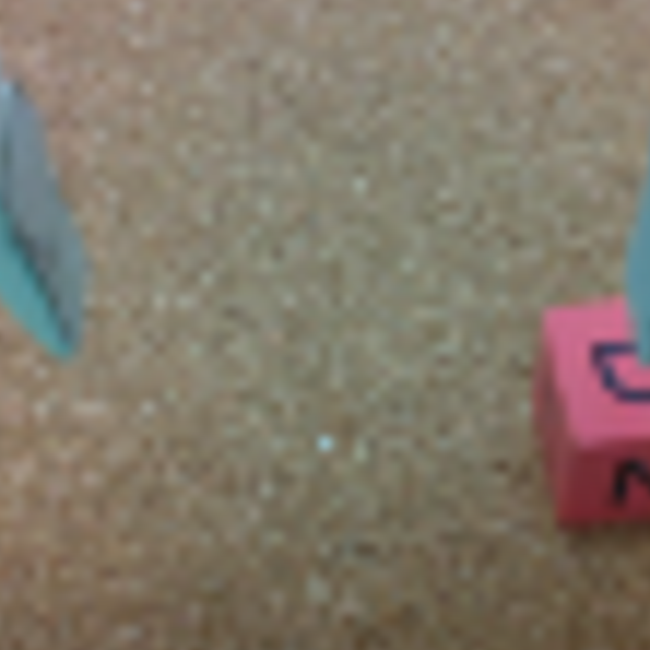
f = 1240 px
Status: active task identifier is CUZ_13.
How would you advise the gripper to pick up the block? It should centre its open fingers over the block before closing them gently on opposite sides.
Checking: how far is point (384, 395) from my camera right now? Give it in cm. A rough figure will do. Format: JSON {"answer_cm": 29}
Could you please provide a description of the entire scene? The view is of a speckled brown surface, most of which is empty. Bluish-green gripper fingers enter from the left and right edges, and a pink block with dark markings is partly visible at the right. The image is rather blurry.
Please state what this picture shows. The picture shows a speckled brown surface with a pink block bearing dark markings at the right and teal gripper fingers at the edges.
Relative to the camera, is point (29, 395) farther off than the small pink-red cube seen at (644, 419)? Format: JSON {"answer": true}
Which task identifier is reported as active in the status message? CUZ_13
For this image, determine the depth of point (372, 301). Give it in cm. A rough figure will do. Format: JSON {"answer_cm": 31}
